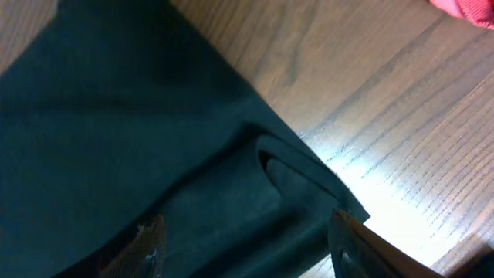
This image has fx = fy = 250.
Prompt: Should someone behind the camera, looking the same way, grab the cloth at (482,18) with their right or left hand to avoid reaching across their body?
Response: Right.

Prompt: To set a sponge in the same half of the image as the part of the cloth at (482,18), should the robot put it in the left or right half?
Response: Right.

